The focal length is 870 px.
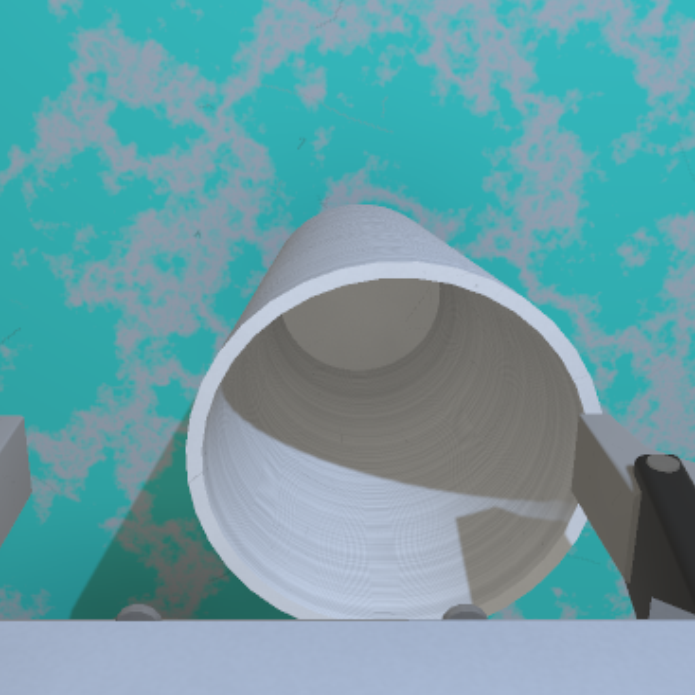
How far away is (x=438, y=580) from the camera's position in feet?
0.613

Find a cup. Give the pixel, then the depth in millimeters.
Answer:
(387, 428), 241 millimeters

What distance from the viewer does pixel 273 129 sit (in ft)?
0.813

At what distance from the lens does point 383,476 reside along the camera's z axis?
22.2cm

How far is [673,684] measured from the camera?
0.080 meters

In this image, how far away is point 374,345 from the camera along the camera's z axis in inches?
10.59

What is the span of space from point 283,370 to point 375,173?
0.064 metres

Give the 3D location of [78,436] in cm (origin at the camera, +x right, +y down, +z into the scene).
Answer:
(-8.7, 2.9, 28.0)

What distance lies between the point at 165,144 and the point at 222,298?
0.163 feet

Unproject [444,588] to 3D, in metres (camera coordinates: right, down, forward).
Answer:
(0.020, 0.049, 0.185)

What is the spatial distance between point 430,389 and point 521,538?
71 millimetres

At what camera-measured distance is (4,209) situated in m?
0.252

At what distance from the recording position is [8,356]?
0.269 m

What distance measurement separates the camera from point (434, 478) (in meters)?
0.216
